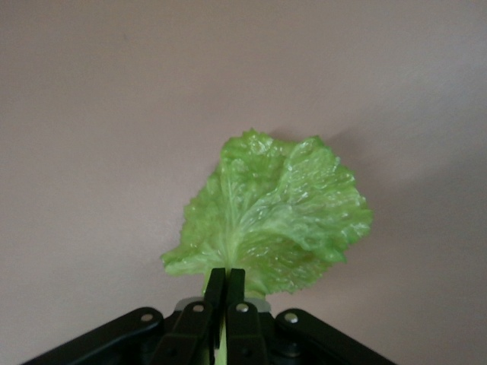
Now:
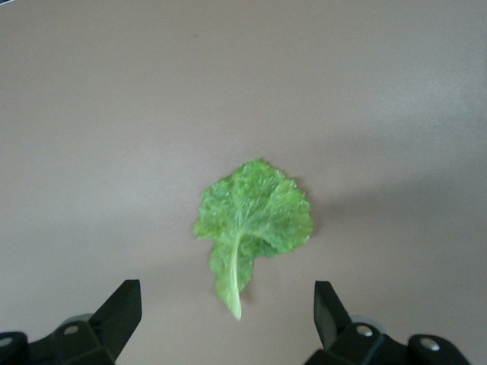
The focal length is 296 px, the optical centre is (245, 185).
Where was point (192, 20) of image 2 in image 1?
[118, 19]
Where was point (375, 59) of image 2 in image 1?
[353, 13]
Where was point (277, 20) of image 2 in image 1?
out of view
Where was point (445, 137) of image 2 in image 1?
[475, 95]
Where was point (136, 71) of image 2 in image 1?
[64, 93]
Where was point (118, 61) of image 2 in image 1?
[42, 85]
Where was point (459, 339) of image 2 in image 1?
out of view
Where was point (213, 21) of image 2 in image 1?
[142, 14]
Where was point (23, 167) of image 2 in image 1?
out of view
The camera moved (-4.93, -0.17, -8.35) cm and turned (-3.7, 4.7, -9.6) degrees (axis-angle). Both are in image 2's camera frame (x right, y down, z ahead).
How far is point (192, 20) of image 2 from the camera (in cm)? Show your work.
In image 1: (118, 19)
Lens distortion: small
With the camera's turn undone = (118, 19) rotated by (3.7, -4.7, 9.6) degrees = (116, -37)
Parallax in x = 116 - 192 = -76 px
Pixels from centre = 116 - 245 = -129 px
Depth = (focal length × move right - pixels from centre × move ahead) / parallax = (296 × (-4.93) - (-129) × (-8.35)) / (-76) = (-1459.28 - 1077.15) / (-76) = -2536.43 / (-76) = 33.4 cm
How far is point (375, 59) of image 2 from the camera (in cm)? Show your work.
In image 1: (353, 13)
Lens distortion: small
With the camera's turn undone = (353, 13) rotated by (3.7, -4.7, 9.6) degrees = (358, 11)
Parallax in y = 11 - 59 = -48 px
Pixels from centre = 11 - 185 = -174 px
Depth = (focal length × move down - pixels from centre × move ahead) / parallax = (296 × (-0.17) - (-174) × (-8.35)) / (-48) = (-50.32 - 1452.9) / (-48) = -1503.22 / (-48) = 31.3 cm
